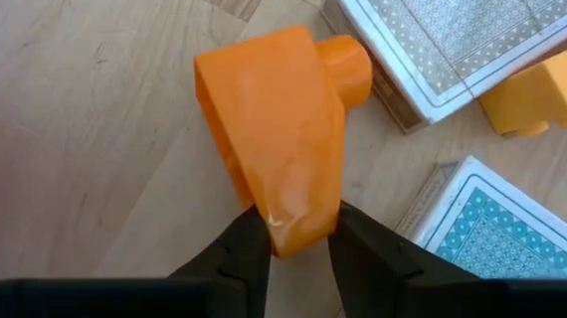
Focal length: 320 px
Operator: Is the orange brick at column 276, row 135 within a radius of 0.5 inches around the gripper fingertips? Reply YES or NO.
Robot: NO
